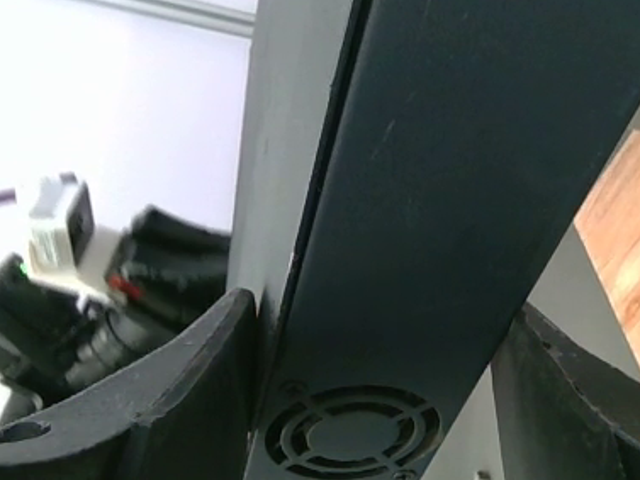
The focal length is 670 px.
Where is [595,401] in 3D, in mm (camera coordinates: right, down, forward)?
(35, 21, 83)

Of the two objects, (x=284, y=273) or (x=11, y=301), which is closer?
(x=284, y=273)

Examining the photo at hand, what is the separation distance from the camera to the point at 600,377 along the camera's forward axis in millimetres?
91

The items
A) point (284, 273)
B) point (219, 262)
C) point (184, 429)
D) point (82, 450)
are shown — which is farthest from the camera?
point (219, 262)

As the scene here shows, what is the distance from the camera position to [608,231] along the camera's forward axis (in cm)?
50.6

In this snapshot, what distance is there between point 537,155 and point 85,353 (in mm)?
425

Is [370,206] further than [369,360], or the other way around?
[369,360]

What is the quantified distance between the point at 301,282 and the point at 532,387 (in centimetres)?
4.1

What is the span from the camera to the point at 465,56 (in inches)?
3.27

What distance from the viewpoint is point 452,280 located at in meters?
0.112

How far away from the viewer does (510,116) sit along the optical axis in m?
0.089

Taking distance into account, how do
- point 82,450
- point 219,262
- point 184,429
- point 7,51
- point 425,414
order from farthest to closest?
point 7,51
point 219,262
point 425,414
point 184,429
point 82,450

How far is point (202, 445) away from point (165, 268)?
33.9 cm

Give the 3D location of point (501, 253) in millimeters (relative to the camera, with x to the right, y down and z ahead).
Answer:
(30, 2, 108)

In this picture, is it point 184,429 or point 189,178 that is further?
point 189,178

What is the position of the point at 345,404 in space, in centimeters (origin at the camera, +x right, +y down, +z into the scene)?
(0.5, 3.3, 13.5)

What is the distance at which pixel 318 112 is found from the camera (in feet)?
0.318

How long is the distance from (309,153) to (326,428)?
2.61 inches

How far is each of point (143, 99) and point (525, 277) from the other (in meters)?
0.957

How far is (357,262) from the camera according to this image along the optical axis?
0.108 m

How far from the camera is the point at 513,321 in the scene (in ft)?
0.395

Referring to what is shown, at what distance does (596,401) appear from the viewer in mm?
83

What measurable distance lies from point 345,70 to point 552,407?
55mm
